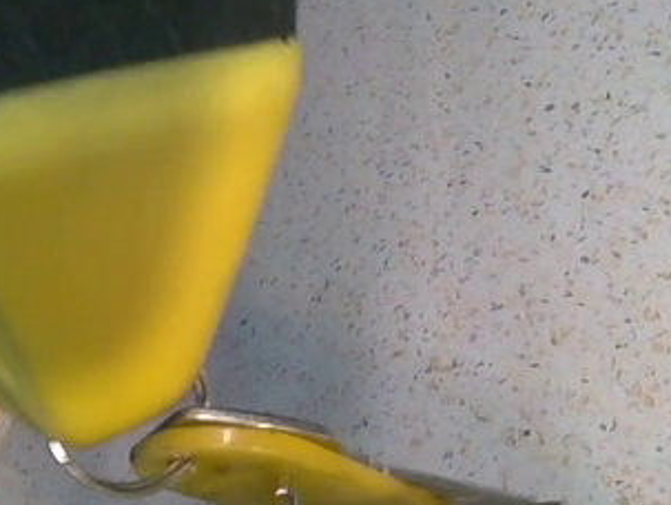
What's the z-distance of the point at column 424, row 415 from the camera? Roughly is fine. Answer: Approx. 27 cm
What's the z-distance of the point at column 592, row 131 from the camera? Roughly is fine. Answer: Approx. 30 cm
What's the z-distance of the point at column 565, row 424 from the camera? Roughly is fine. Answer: Approx. 24 cm
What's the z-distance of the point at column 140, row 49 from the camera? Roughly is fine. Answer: Approx. 7 cm
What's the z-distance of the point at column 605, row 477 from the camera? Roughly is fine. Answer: Approx. 23 cm
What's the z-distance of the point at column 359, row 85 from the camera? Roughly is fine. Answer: Approx. 40 cm
